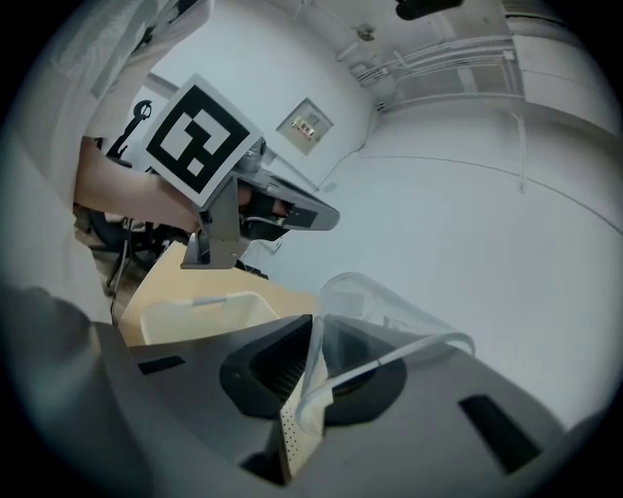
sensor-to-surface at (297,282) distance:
1.5 meters
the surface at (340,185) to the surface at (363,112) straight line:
1.1 meters
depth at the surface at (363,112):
1.5 meters
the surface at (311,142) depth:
1.5 meters
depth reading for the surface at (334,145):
1.6 meters
